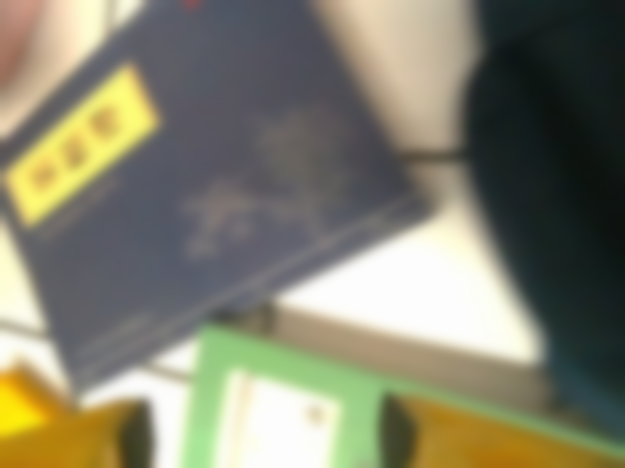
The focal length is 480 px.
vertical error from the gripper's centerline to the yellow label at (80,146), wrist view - 13 millimetres up.
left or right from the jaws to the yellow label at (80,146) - Left.
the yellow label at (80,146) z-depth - 226 millimetres.
